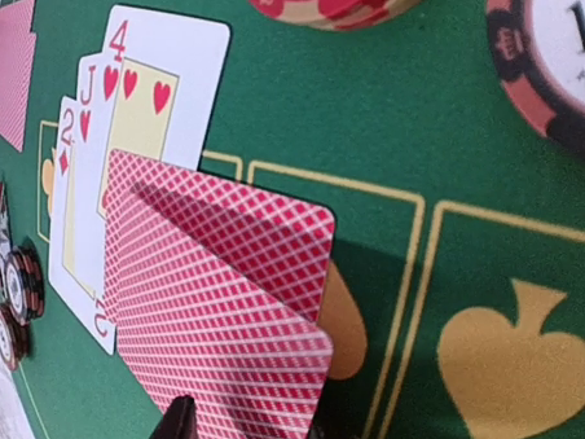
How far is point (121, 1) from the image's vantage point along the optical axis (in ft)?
0.432

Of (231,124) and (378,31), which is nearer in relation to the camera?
(378,31)

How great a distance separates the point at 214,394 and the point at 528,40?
0.328ft

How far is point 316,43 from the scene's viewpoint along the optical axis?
88 mm

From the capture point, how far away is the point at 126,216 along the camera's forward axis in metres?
0.135

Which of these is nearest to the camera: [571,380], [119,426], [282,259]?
[571,380]

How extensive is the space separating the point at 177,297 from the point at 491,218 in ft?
0.263

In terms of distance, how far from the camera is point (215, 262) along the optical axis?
103 millimetres

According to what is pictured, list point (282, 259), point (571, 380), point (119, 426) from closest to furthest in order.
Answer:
point (571, 380) < point (282, 259) < point (119, 426)

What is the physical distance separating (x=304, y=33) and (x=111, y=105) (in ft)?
0.262

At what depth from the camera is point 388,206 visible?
0.082m

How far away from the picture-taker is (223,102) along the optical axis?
0.347 ft

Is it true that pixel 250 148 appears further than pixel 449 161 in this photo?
Yes

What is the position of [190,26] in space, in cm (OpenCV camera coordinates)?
(-2.7, -5.2, 11.0)

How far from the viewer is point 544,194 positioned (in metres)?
0.065

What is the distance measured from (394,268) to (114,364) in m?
0.123

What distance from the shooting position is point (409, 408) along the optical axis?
0.273 feet

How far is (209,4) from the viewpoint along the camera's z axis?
10.6 centimetres

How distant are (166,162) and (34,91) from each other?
0.393 feet

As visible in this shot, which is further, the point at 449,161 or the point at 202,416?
the point at 202,416

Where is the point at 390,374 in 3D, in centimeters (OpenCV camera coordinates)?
(2.0, 3.1, 8.5)

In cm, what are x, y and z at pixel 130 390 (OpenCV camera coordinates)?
(-5.9, 6.5, 15.1)
